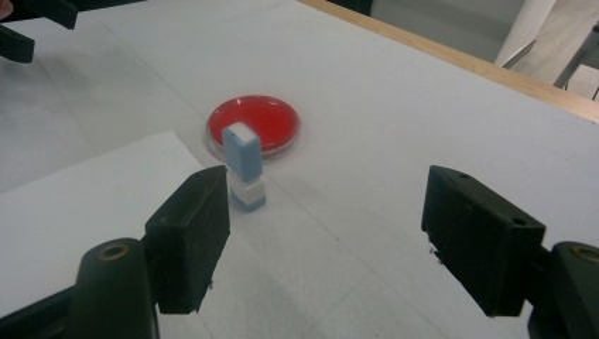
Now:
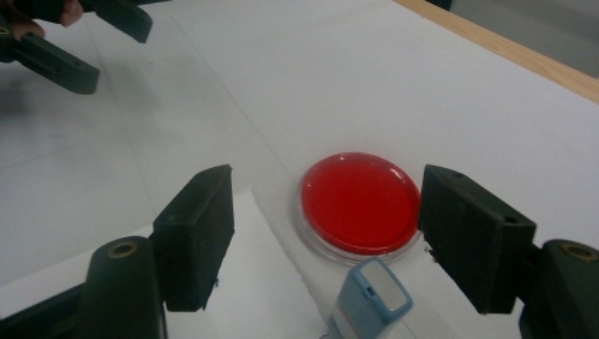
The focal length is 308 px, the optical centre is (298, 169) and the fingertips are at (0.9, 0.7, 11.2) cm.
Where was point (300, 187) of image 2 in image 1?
[208, 120]
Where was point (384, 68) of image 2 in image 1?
[286, 47]
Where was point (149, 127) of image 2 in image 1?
[86, 99]
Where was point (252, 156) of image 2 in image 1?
[174, 110]
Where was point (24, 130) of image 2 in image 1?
out of view
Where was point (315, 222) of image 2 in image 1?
[219, 136]
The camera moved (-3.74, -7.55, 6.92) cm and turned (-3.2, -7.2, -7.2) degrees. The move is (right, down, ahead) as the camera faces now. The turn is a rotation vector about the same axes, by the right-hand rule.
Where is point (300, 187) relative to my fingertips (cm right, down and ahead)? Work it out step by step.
Match in image 1: (208, 120)
Lens distortion: small
With the camera's turn undone = (208, 120) rotated by (3.2, 7.2, 7.2) degrees = (256, 95)
Disparity in y = 95 - 187 = -92 px
Pixels from centre = 95 - 169 = -74 px
Depth = (focal length × move down - pixels from centre × move ahead) / disparity = (308 × (-7.55) - (-74) × 6.92) / (-92) = (-2325.4 - (-512.08)) / (-92) = -1813.32 / (-92) = 19.7 cm
Right of the camera = (x - centre x) × depth / focal length = (300 - 298) × 19.7 / 308 = 0.1 cm
Down from the camera = (y - centre y) × depth / focal length = (187 - 169) × 19.7 / 308 = 1.2 cm
From the fingertips = (right, down, depth) - fingertips = (0.1, 1.2, 19.7) - (0.9, 0.7, 11.2) = (-0.8, 0.5, 8.5) cm
If I closed now, would that point be between the fingertips? no
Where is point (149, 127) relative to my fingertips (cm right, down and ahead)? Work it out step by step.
Match in image 1: (86, 99)
Lens distortion: small
With the camera's turn undone = (86, 99) rotated by (3.2, 7.2, 7.2) degrees = (146, 64)
Disparity in y = 64 - 127 = -63 px
Pixels from centre = 64 - 169 = -105 px
Depth = (focal length × move down - pixels from centre × move ahead) / disparity = (308 × (-7.55) - (-105) × 6.92) / (-63) = (-2325.4 - (-726.6)) / (-63) = -1598.8 / (-63) = 25.4 cm
Right of the camera = (x - centre x) × depth / focal length = (149 - 298) × 25.4 / 308 = -12.3 cm
Down from the camera = (y - centre y) × depth / focal length = (127 - 169) × 25.4 / 308 = -3.5 cm
From the fingertips = (right, down, depth) - fingertips = (-12.3, -3.5, 25.4) - (0.9, 0.7, 11.2) = (-13.2, -4.2, 14.2) cm
If I closed now, would that point be between the fingertips? no
